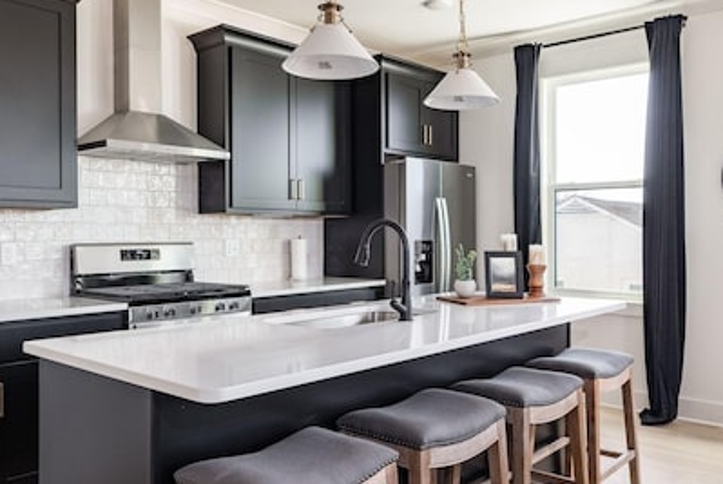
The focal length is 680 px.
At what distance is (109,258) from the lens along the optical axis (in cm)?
395

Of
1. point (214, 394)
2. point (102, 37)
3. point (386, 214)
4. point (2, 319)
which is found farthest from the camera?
point (386, 214)

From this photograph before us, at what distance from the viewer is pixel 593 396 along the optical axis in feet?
9.34

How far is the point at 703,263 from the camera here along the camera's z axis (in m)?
4.47

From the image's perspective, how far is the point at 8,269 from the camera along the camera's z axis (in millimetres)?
3581

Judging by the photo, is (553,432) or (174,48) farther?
(174,48)

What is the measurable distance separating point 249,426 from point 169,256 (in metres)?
2.49

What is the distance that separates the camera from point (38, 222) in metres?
3.71

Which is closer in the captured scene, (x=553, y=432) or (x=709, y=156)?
(x=553, y=432)

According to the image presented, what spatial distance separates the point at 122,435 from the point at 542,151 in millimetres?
4236

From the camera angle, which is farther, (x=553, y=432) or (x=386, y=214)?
(x=386, y=214)

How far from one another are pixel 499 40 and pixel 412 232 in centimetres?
175

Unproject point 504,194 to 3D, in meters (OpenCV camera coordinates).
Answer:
(1.16, -0.38, 5.48)

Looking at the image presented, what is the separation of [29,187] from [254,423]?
2131 millimetres

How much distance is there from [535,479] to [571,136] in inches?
123

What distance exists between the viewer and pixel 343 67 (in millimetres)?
2648

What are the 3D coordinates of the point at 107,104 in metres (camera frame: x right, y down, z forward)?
(-1.47, -0.80, 3.96)

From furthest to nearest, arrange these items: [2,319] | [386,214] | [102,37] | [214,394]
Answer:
1. [386,214]
2. [102,37]
3. [2,319]
4. [214,394]

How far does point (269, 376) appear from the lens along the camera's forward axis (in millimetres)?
1653

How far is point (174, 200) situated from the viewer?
436 centimetres

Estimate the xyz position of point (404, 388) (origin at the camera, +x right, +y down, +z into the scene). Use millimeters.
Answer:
(160, 538, 2495)

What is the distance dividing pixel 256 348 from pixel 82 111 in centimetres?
246

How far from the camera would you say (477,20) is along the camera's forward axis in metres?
4.95
